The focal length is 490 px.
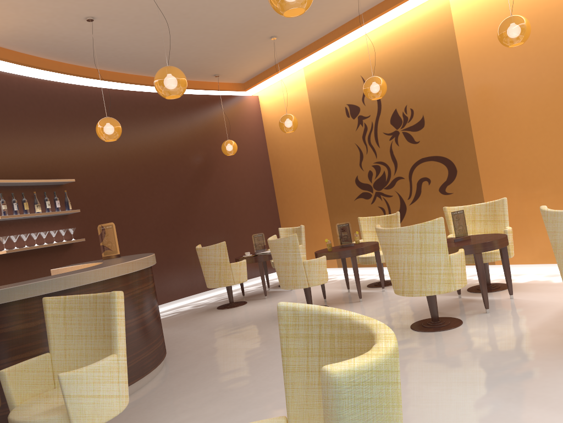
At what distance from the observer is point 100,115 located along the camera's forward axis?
7.87 metres

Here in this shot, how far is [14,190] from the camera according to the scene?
644 cm

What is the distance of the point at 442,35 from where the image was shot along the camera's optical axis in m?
6.76

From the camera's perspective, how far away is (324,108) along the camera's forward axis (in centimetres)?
878

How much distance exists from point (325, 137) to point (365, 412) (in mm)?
8210

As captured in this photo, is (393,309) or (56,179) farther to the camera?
(56,179)

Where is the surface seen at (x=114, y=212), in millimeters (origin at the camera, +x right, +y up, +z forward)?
(-2679, -22, 7827)

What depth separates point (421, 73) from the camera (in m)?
7.09

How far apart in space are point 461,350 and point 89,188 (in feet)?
19.4

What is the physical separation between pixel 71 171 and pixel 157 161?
1.65 metres

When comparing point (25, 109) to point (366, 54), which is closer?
point (25, 109)

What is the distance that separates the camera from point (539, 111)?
232 inches

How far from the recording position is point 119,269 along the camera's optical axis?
4.08m

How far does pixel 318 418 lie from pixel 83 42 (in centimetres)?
651

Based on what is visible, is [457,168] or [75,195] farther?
[75,195]

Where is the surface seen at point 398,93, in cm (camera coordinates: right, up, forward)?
(179, 180, 747)

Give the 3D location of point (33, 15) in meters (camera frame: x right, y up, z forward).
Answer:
(-2.84, 2.25, 5.59)

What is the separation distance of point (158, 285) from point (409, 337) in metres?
5.09

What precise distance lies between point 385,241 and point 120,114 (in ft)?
18.1

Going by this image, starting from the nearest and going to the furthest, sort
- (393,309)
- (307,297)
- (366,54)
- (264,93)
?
(393,309) → (307,297) → (366,54) → (264,93)

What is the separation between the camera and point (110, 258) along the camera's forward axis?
5.67 metres

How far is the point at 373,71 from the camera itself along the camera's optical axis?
7799mm

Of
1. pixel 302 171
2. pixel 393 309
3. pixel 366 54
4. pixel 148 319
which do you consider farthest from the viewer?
pixel 302 171
